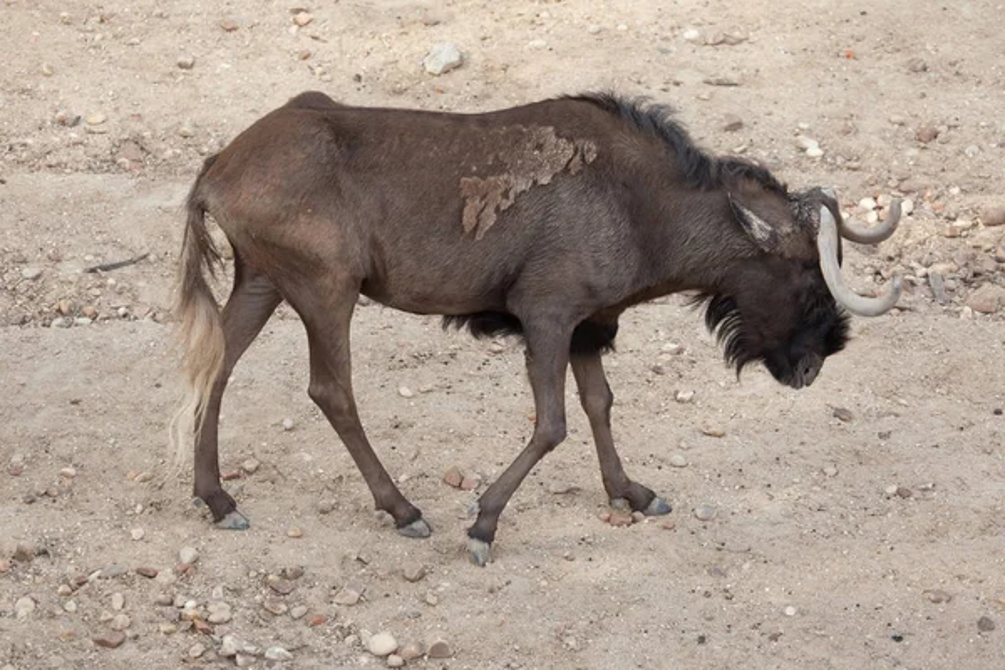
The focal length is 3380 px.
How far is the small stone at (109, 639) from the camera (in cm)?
1433.6
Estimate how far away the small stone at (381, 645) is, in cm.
1445.7
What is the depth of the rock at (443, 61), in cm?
2500.0
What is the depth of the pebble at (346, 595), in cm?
1511.7
